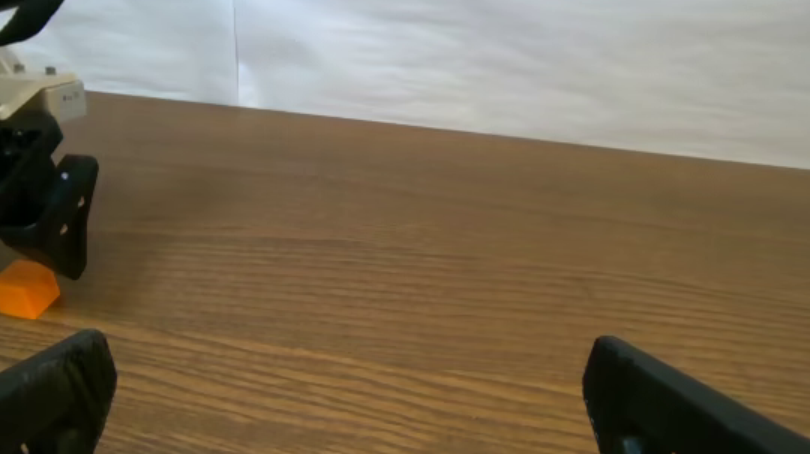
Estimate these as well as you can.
- lateral correction for the orange cube: Left
- TCP to the orange cube along tool axis: 0.15 m
